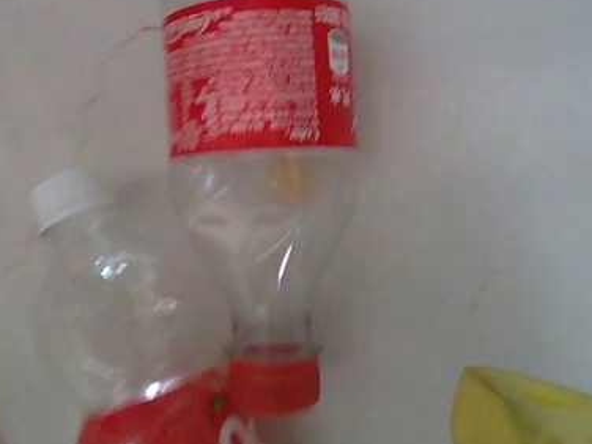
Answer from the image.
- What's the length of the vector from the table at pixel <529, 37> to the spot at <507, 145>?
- 3.7 cm.
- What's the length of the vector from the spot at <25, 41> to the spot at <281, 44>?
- 15.0 cm.
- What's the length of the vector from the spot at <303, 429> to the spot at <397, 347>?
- 4.8 cm.
